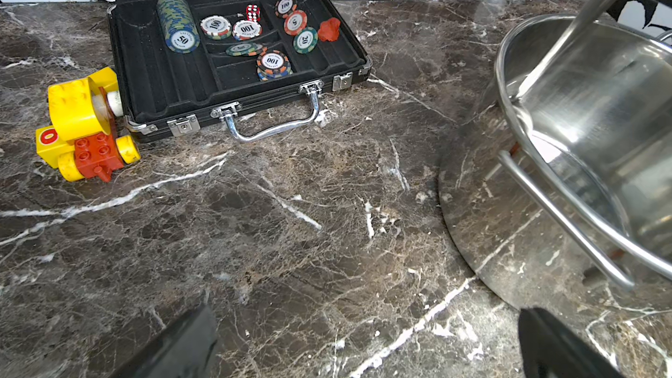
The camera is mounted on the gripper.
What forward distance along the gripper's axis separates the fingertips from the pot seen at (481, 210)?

6.2 inches

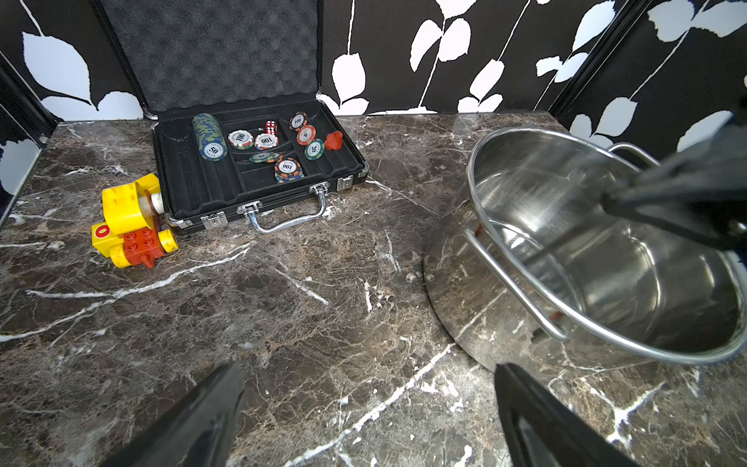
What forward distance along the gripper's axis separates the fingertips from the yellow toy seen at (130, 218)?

7.8 inches

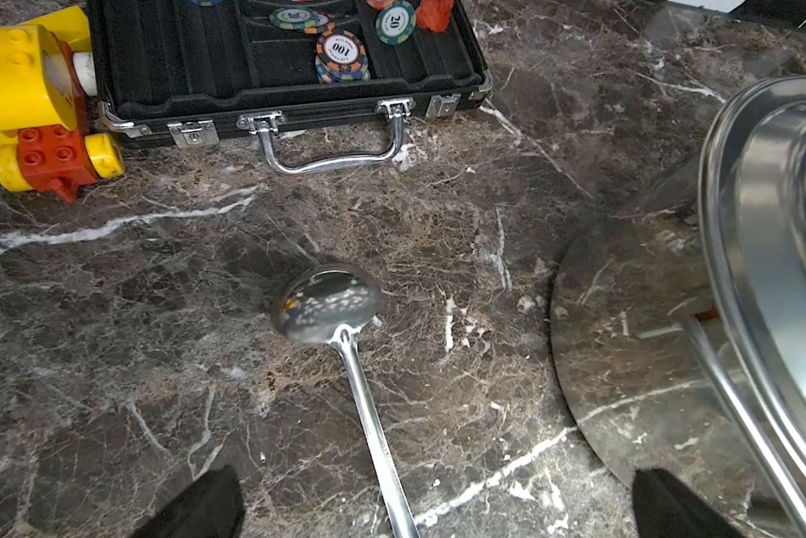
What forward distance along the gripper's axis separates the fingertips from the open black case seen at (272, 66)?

12.0 inches

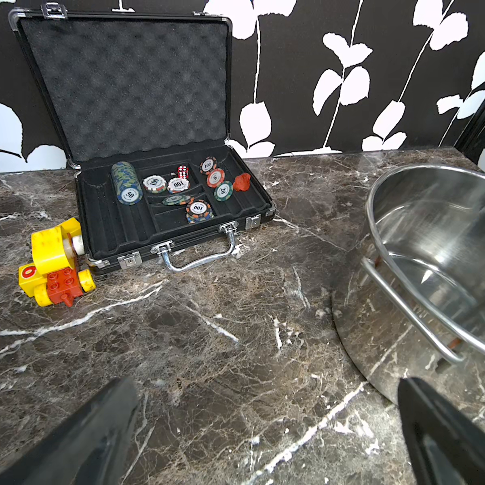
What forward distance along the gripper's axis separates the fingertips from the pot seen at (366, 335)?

6.2 inches

